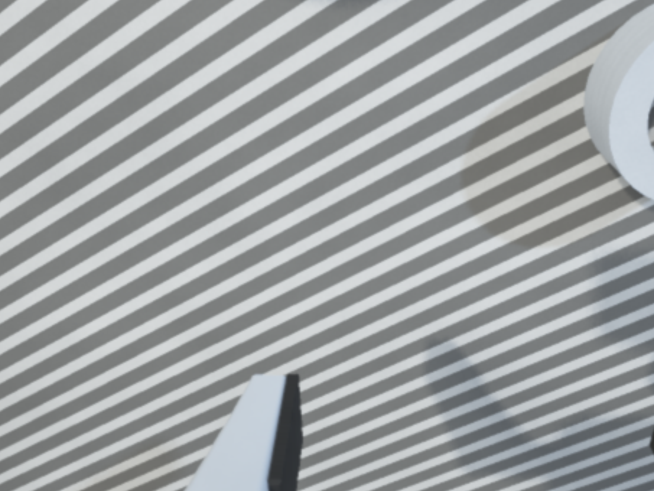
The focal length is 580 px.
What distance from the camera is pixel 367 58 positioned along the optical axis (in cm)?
14.8

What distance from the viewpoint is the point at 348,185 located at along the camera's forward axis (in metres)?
0.167

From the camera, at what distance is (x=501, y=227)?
17.1 centimetres

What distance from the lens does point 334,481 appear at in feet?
0.764

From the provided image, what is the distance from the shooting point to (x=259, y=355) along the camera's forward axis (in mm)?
203

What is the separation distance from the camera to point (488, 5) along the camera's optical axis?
0.457ft

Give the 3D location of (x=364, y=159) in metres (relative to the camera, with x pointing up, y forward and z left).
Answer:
(0.025, 0.163, -0.011)

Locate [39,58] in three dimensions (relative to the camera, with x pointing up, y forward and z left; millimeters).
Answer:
(50, 155, 76)

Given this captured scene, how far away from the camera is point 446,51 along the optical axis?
0.146 m

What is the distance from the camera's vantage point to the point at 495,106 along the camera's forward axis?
152 millimetres

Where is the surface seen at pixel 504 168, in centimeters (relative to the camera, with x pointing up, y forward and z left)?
(2.2, 16.1, -5.1)

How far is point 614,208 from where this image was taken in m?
0.165
